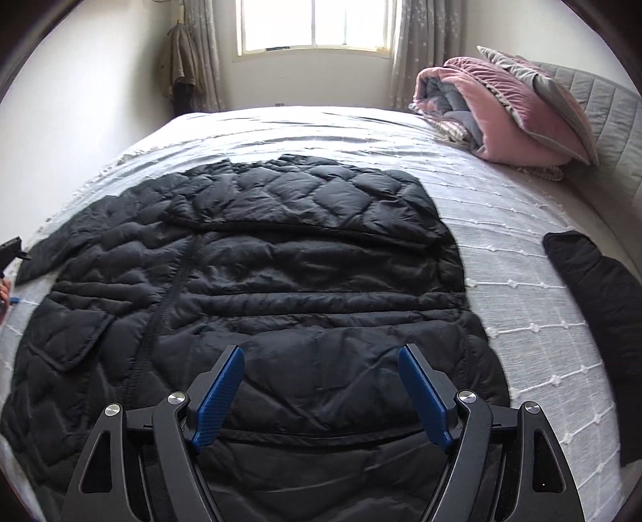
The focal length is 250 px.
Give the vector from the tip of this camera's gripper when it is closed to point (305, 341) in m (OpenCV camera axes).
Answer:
(-0.012, 0.002, 0.031)

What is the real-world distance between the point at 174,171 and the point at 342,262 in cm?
49.1

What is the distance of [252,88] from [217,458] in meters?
2.486

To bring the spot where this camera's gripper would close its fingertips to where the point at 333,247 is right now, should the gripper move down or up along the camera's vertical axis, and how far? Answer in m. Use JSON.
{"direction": "up", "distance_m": 0.070}

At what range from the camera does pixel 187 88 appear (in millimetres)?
1381

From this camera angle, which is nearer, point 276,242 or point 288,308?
point 288,308

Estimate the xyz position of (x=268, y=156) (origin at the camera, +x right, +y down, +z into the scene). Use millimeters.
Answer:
(-118, -277, 492)

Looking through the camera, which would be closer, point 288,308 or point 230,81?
point 288,308

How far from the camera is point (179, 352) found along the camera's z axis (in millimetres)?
163

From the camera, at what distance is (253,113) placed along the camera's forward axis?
0.952m

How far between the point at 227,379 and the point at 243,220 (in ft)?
0.694

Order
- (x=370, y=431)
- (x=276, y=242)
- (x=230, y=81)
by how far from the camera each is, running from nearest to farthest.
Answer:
(x=370, y=431) < (x=276, y=242) < (x=230, y=81)

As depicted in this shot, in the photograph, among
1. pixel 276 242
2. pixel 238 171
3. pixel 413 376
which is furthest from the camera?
pixel 238 171

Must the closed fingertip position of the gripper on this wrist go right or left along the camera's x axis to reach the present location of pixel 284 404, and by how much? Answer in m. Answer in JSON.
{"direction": "left", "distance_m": 0.023}

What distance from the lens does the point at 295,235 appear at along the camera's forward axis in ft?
0.842

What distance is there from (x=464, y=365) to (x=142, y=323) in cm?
26.7

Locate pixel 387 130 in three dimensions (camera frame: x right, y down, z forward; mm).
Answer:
(220, -514, 716)

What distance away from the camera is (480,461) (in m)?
0.042

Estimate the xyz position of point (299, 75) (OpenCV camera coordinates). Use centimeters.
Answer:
(-19.6, -180.0, 161.6)

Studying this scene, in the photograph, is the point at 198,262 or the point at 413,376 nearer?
the point at 413,376

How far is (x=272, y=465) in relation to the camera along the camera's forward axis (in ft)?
0.362

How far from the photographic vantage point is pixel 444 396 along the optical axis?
72 millimetres

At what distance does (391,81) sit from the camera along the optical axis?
4.948 feet

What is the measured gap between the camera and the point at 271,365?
14.8 cm

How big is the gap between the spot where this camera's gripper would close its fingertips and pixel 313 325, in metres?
0.066

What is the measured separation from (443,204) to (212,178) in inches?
15.28

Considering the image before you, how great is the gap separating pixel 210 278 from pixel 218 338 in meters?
0.078
